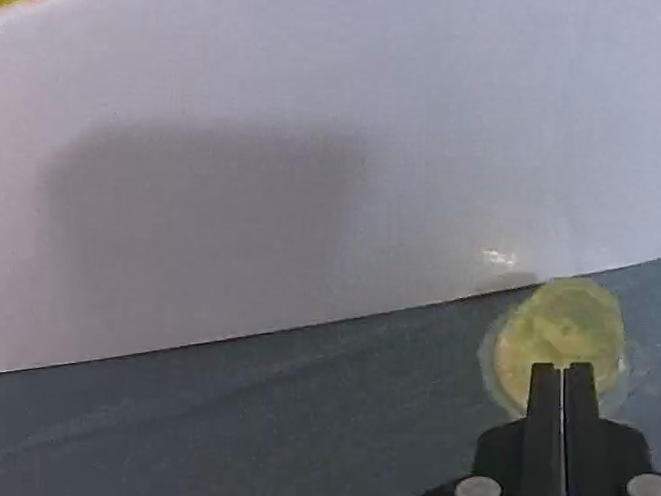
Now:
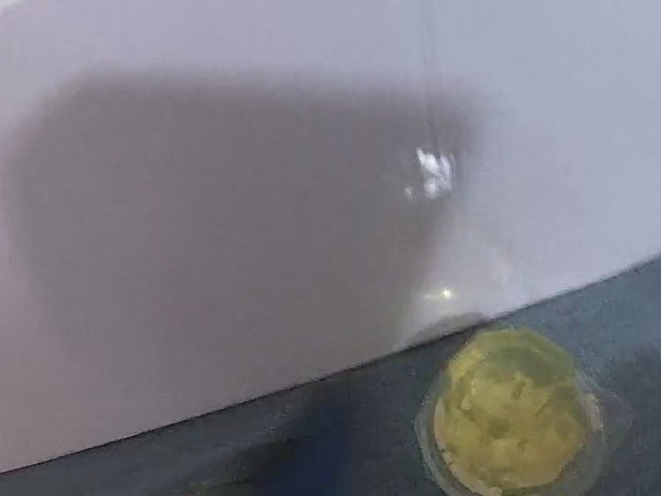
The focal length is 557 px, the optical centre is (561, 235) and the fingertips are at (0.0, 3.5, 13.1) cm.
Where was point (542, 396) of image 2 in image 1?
[586, 337]
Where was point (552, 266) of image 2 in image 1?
[596, 248]
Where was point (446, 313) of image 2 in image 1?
[509, 273]
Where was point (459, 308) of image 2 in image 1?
[520, 270]
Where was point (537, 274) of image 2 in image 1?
[585, 252]
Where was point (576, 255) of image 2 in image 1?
[615, 243]
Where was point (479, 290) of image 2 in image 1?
[539, 258]
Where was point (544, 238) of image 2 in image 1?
[599, 225]
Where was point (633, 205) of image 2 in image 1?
out of view
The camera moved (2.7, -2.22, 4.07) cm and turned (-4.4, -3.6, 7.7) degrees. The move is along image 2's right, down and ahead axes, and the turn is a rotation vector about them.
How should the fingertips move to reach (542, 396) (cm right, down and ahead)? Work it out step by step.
In image 1: (586, 337)
Lens distortion: small
Corrected for the turn = (586, 337) rotated by (4.4, 3.6, -7.7) degrees = (631, 287)
Disparity in y = 287 - 396 = -109 px
Pixels from centre = 287 - 235 = 52 px
Depth = (focal length · move down - pixels from centre · move ahead) / disparity = (557 · (-2.22) - 52 · 4.07) / (-109) = (-1236.54 - 211.64) / (-109) = -1448.18 / (-109) = 13.3 cm
Right of the camera ≈ -0.4 cm
Down from the camera ≈ 4.0 cm
From the fingertips = (right, down, depth) - fingertips = (-0.4, 4.0, 13.3) - (0.0, 3.5, 13.1) = (-0.4, 0.5, 0.2) cm
Between the fingers? yes
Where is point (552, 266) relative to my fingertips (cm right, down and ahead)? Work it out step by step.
In image 1: (596, 248)
Lens distortion: small
Corrected for the turn = (596, 248) rotated by (4.4, 3.6, -7.7) degrees = (630, 198)
Disparity in x = 630 - 552 = 78 px
Pixels from centre = 630 - 561 = 69 px
Depth = (focal length · move right - pixels from centre · move ahead) / disparity = (557 · 2.7 - 69 · 4.07) / 78 = (1503.9 - 280.83) / 78 = 1223.07 / 78 = 15.7 cm
Right of the camera = (x - centre x) · depth / focal length = (552 - 561) · 15.7 / 557 = -0.3 cm
Down from the camera = (y - centre y) · depth / focal length = (266 - 235) · 15.7 / 557 = 0.9 cm
From the fingertips = (right, down, depth) - fingertips = (-0.3, 0.9, 15.7) - (0.0, 3.5, 13.1) = (-0.3, -2.6, 2.6) cm
Between the fingers? no
